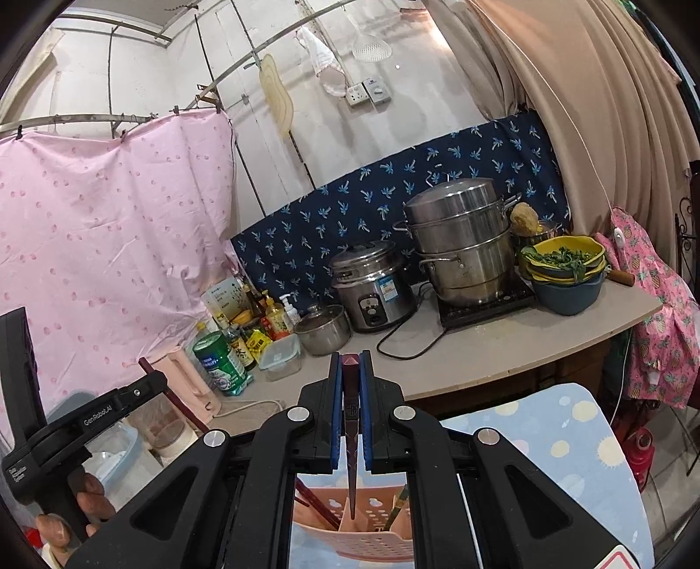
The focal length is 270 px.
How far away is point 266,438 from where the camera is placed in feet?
0.209

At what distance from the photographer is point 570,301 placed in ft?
1.617

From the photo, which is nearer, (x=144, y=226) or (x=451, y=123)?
(x=144, y=226)

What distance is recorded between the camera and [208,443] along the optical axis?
2.35 inches

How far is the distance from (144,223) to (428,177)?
1.077 m

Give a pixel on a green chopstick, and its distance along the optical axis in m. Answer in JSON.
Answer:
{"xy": [398, 504], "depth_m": 0.192}

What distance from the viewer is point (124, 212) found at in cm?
67.9

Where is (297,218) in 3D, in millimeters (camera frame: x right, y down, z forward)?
(-226, -314, 1079)

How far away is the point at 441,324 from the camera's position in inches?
27.68

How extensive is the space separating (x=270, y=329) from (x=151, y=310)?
48.6 centimetres

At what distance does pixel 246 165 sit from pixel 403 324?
1027 mm

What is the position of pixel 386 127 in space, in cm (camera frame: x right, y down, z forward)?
(14.3, -68.8, 96.5)

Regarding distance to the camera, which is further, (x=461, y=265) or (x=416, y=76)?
(x=416, y=76)

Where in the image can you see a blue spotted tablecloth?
(569, 438)

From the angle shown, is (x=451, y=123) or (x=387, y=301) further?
(x=451, y=123)

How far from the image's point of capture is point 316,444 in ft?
0.222

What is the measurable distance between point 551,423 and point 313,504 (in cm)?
40.5

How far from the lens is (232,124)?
41.92 inches

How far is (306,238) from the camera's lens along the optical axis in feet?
3.655
